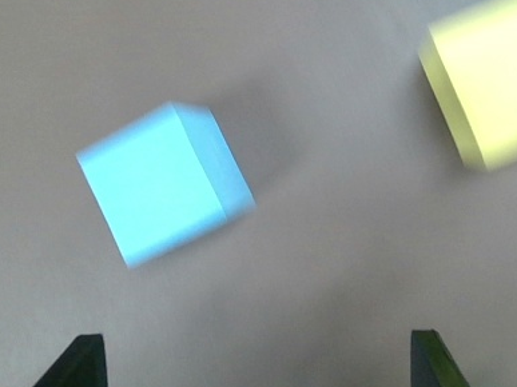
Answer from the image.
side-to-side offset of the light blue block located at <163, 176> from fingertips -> 53 millimeters to the left
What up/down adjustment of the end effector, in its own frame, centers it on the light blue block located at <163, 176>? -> 36 millimeters up
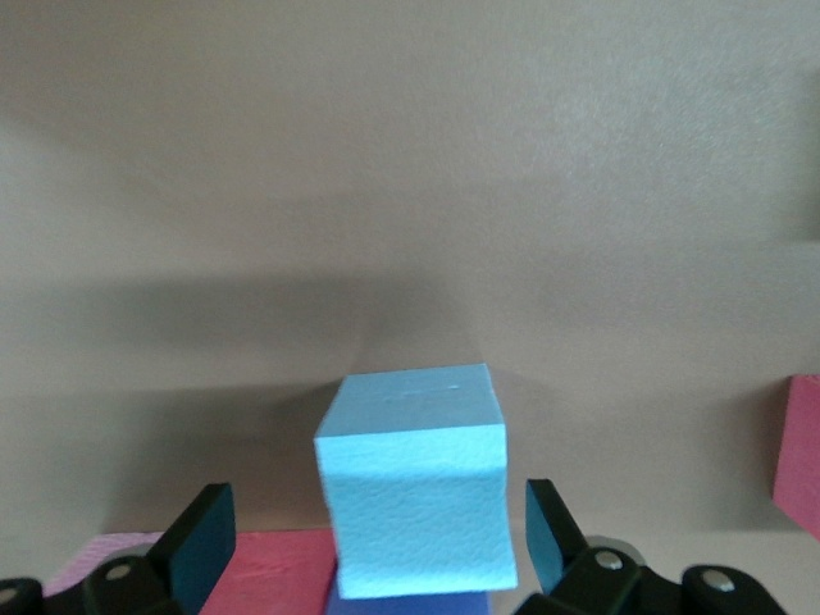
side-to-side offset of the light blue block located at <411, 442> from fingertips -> 10 millimeters to the right
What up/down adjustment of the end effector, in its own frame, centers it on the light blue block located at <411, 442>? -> 23 millimeters up
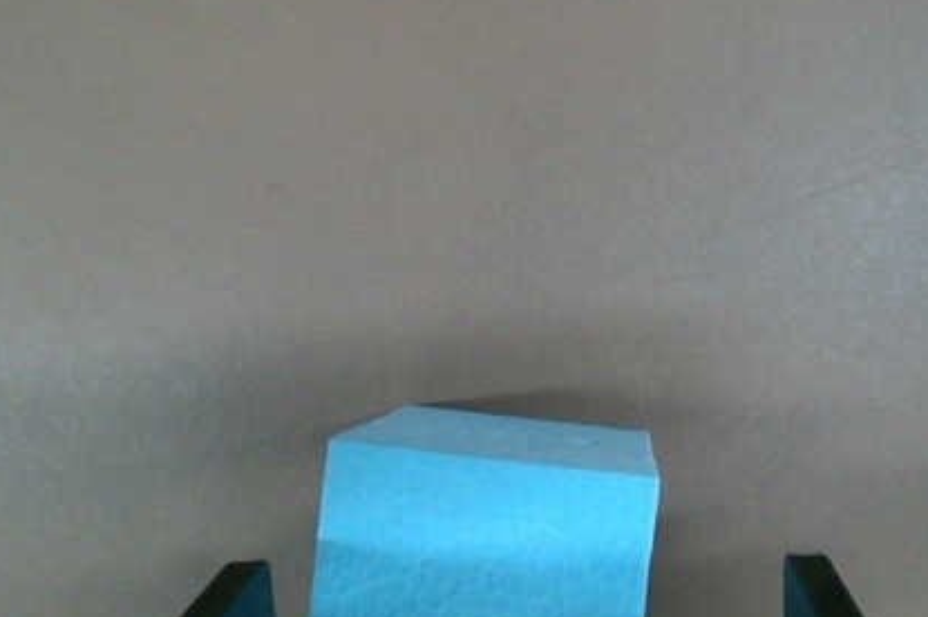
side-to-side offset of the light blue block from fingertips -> 7 millimeters to the left
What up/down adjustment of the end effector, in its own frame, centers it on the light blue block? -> 12 millimeters up
